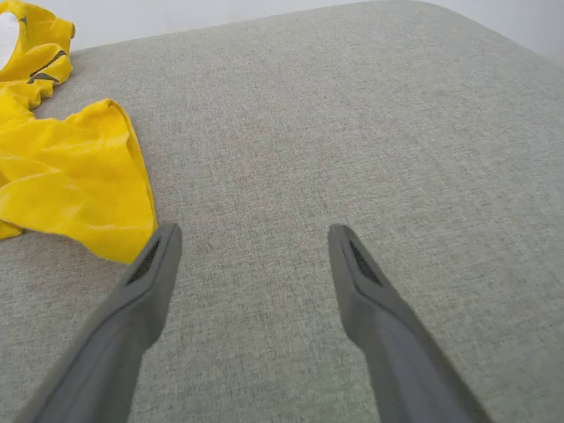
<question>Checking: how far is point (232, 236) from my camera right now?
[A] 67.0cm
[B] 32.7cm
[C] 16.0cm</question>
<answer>C</answer>
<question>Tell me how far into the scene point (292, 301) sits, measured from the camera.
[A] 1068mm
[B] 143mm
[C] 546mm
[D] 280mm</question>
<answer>B</answer>
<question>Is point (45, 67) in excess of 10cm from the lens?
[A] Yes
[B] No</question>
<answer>A</answer>
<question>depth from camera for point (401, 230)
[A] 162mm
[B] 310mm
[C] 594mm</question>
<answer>A</answer>
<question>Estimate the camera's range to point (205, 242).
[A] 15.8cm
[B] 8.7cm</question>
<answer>A</answer>
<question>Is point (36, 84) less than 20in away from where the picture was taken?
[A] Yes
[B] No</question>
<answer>A</answer>
